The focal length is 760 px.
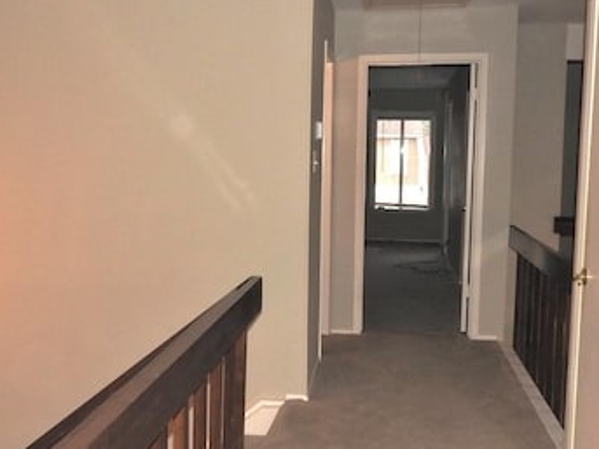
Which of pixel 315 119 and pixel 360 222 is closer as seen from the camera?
pixel 315 119

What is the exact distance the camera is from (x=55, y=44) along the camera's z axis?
4242 millimetres

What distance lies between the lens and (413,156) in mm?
11669

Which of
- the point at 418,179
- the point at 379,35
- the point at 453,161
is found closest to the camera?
the point at 379,35

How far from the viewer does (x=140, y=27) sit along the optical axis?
4190mm

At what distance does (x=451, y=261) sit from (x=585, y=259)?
669cm

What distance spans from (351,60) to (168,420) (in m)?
4.14

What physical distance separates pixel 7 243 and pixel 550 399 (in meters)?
3.15

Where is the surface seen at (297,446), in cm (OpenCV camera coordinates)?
(-1, 102, 349)

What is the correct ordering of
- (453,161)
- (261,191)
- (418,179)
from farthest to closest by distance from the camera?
(418,179)
(453,161)
(261,191)

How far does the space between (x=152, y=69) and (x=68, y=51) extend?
497mm

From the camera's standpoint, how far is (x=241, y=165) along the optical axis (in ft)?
13.7

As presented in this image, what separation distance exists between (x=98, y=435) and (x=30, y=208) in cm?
322

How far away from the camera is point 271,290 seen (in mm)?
4199

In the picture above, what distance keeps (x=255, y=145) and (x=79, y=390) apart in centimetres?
176

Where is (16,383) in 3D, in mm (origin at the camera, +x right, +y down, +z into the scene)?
(-1680, 943, 4425)

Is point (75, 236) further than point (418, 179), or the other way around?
point (418, 179)

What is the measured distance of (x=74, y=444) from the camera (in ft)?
4.41

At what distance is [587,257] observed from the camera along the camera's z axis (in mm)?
2777

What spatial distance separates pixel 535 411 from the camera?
4014mm

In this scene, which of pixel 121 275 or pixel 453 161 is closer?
pixel 121 275

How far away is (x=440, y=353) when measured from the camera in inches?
202

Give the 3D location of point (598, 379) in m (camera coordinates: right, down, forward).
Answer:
(1.01, 0.53, 2.64)
